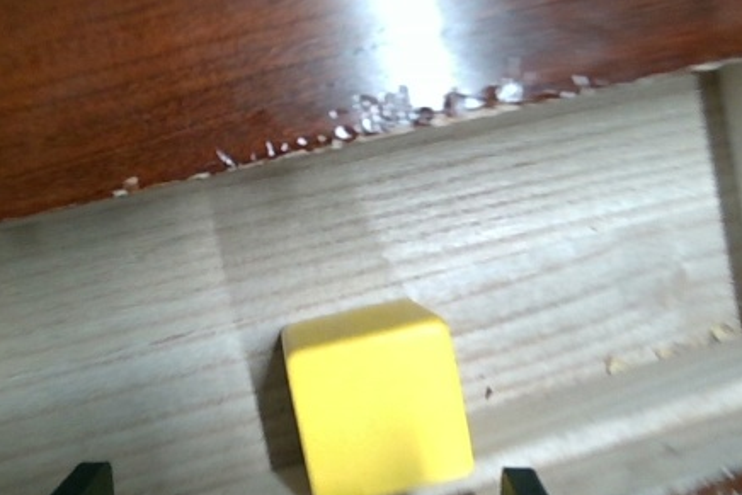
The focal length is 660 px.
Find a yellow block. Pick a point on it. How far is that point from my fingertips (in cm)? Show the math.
Where the fingertips would meet: at (313, 483), depth ~ 16.4 cm
Yellow block: at (373, 369), depth ~ 19.4 cm
Ahead = object depth - fingertip depth = 19.4 - 16.4 = 3.0 cm
Right of the fingertips ~ 1.6 cm
Down from the fingertips ~ -2.3 cm
Total distance = sqrt(ahead**2 + right**2 + down**2) = sqrt(3.0**2 + 1.6**2 + (-2.3)**2) = 4.1 cm
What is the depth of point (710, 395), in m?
0.216
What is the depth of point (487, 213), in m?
0.241
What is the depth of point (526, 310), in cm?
24.4
